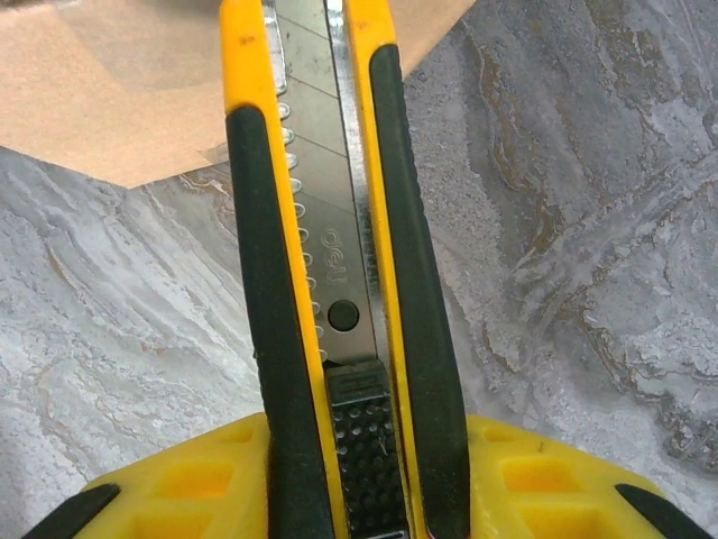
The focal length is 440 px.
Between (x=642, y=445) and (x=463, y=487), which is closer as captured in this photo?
(x=463, y=487)

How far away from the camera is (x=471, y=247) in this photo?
263 mm

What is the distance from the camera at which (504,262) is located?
268 millimetres

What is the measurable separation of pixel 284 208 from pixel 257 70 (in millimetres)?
23

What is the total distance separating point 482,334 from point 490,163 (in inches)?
4.07

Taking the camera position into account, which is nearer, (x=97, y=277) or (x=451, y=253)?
(x=97, y=277)

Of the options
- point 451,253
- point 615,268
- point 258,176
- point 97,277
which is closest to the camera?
point 258,176

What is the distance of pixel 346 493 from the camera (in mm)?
77

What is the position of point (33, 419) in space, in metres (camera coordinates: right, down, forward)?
(-0.163, 0.074, 0.216)

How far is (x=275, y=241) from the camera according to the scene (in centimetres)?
7.2

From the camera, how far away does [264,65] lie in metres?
0.073

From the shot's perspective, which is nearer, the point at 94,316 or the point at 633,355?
the point at 94,316

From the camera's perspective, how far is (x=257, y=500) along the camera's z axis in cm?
6.4

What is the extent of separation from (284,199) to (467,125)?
0.212 meters

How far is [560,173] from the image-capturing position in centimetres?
27.3

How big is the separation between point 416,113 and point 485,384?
0.168 meters

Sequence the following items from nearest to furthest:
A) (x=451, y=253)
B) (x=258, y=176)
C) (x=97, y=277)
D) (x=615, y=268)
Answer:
(x=258, y=176) → (x=97, y=277) → (x=451, y=253) → (x=615, y=268)

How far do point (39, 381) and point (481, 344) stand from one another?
0.240 m

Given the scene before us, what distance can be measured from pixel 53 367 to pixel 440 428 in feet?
0.724

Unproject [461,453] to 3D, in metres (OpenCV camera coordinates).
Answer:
(0.017, 0.031, 0.074)

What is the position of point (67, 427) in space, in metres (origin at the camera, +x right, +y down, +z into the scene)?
(-0.148, 0.080, 0.220)

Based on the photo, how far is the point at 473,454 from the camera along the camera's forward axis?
0.239ft

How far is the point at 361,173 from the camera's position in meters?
0.080
